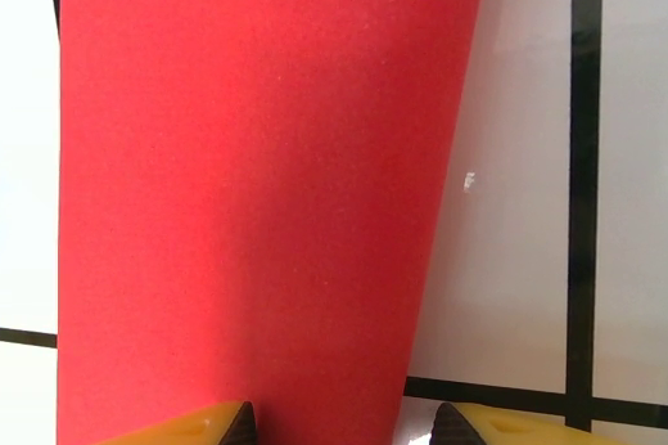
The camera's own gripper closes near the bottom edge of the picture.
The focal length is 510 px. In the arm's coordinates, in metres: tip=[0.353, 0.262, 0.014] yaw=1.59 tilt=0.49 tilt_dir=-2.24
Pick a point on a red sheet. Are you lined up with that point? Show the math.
Red sheet: at (265, 72)
Going straight down, the gripper lands at: (353, 423)
Error right in the image ≈ -0.014 m
Error up in the image ≈ 0.063 m
Image right, in the arm's axes = (cos(yaw), sin(yaw)) = (cos(1.59), sin(1.59)) = (-0.019, 1.000)
Image up, in the arm's axes = (-sin(yaw), cos(yaw)) = (-1.000, -0.019)
Move = error right × image right + error up × image up = -0.014 × (-0.019, 1.000) + 0.063 × (-1.000, -0.019) = (-0.063, -0.015) m
Target = tip + move = (0.353, 0.262) + (-0.063, -0.015) = (0.290, 0.247) m
Length of the move = √((-0.063)² + (-0.015)²) = 0.065 m
Lined up (within 0.02 m)? 0.065 ≥ 0.02, so no
